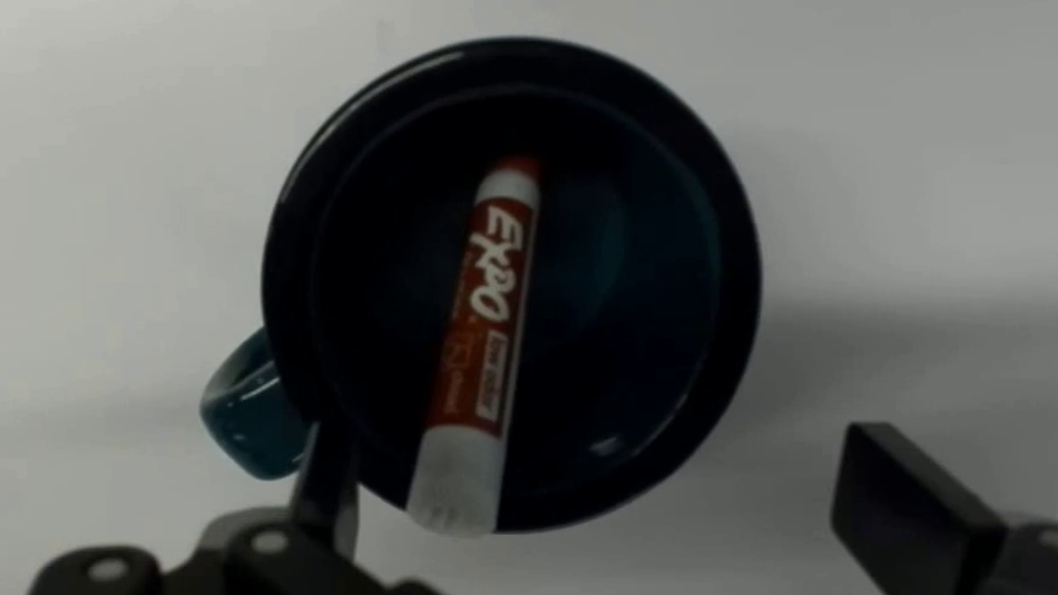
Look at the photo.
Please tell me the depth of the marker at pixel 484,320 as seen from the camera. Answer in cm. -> 19.5
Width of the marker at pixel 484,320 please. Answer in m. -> 0.016
